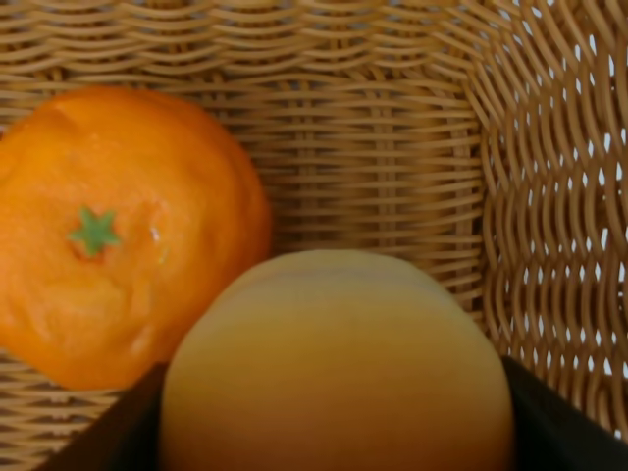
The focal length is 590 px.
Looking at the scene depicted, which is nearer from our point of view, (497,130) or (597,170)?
(597,170)

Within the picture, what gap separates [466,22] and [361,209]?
0.069m

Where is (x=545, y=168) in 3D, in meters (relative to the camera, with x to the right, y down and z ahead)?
(0.072, -0.022, 0.185)

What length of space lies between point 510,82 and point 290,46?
0.073m

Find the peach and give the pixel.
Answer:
(335,362)

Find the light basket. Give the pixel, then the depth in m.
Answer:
[549,195], 0.184 m

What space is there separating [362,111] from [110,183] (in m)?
0.100

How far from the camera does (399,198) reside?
20.8 cm

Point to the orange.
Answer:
(118, 235)

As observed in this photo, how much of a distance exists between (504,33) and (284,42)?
0.070 m

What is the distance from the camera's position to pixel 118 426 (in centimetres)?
10.2

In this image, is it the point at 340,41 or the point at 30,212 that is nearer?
the point at 30,212

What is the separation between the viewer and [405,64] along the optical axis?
20.2 centimetres

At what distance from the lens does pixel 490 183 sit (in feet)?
0.679

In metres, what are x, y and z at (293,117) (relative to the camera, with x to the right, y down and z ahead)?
(-0.006, -0.043, 0.207)

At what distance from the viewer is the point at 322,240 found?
20.8cm

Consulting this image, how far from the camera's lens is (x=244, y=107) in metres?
0.203

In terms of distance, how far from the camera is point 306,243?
0.207m

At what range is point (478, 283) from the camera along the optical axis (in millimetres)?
214

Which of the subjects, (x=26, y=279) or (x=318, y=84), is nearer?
(x=26, y=279)
